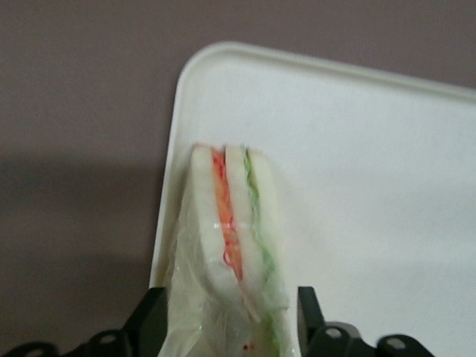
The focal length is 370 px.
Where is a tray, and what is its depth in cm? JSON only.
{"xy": [429, 194], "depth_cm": 27.4}
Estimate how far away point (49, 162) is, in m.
0.227
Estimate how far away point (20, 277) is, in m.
0.226
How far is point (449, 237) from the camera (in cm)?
27.9
